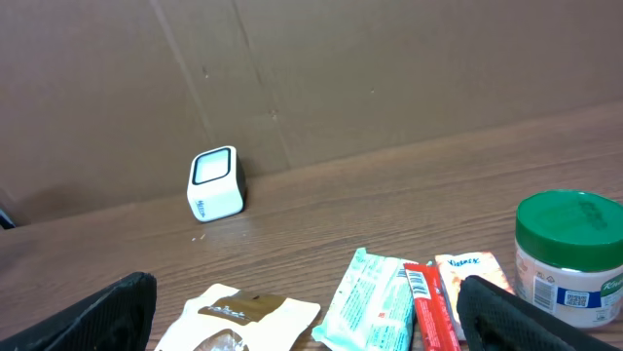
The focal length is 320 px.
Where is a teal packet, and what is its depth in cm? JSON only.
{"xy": [368, 318], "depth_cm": 26.7}
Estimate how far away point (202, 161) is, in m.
0.59
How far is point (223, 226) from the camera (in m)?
0.53
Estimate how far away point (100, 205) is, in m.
0.80
